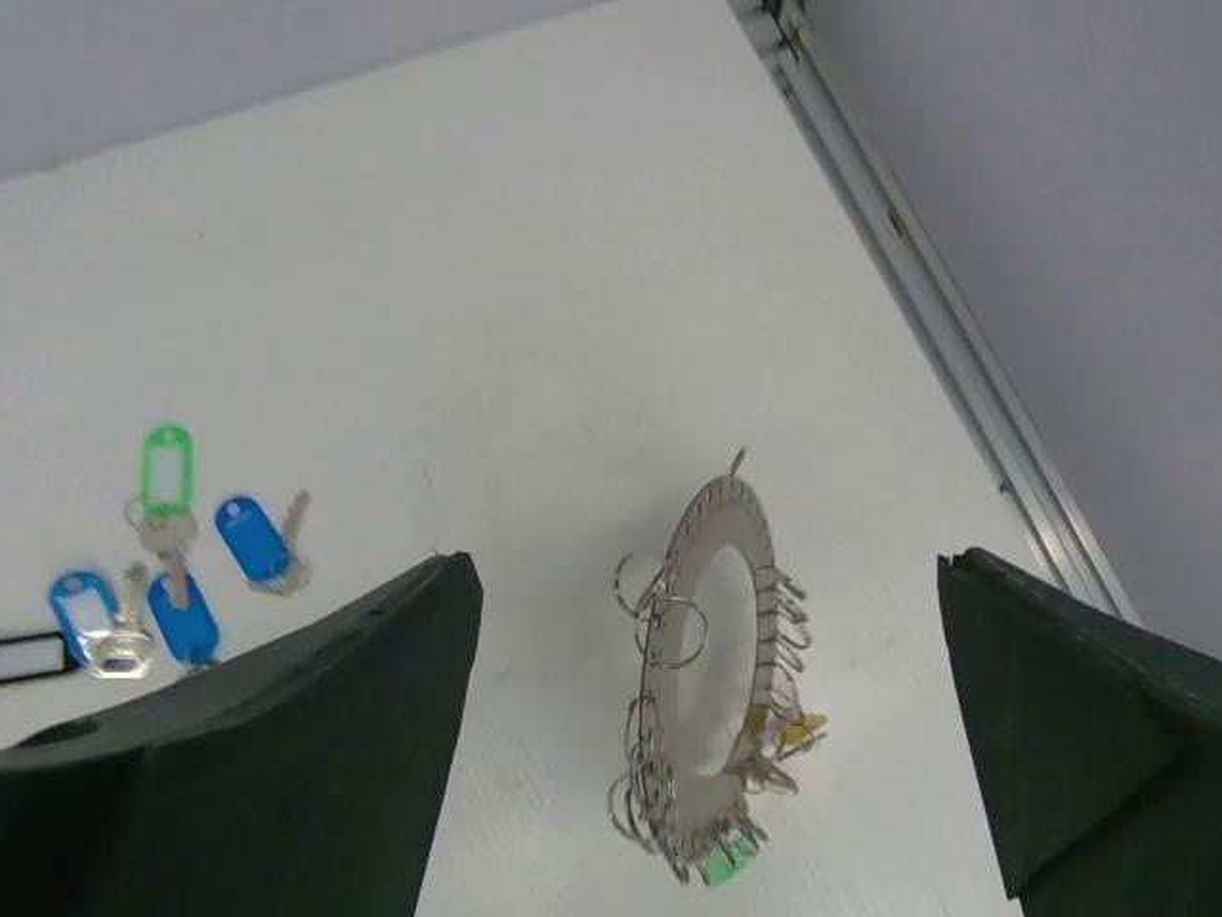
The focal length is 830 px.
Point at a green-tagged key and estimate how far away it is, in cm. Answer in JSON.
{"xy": [167, 444], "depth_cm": 41.8}
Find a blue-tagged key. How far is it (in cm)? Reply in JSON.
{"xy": [83, 602], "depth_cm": 39.6}
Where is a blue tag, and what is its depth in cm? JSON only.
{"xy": [256, 545], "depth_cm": 40.9}
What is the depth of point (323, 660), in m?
0.09
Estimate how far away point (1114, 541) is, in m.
0.51
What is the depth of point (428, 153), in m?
0.48
